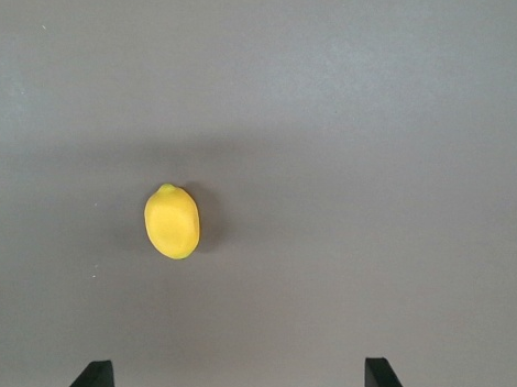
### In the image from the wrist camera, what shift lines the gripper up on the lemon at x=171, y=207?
Left: 95 mm, up: 28 mm

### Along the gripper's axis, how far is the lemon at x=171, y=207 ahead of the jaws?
323 mm

